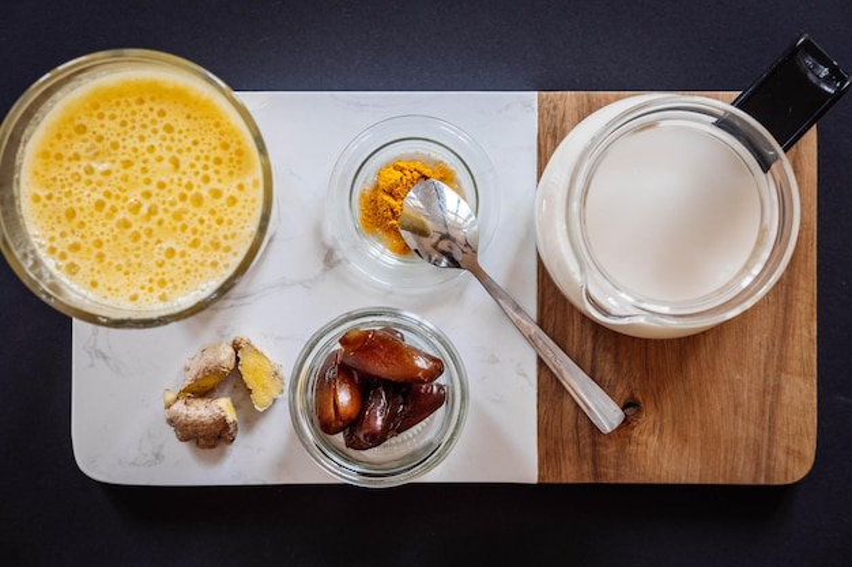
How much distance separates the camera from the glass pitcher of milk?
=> 20.8 inches
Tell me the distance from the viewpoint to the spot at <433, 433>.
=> 21.9 inches
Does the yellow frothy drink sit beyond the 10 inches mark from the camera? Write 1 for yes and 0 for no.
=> 1
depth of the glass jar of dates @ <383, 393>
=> 21.2 inches
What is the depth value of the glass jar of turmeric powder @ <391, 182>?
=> 22.3 inches
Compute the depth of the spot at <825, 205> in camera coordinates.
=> 24.5 inches
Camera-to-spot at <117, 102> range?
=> 20.5 inches
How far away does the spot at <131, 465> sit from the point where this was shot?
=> 23.0 inches
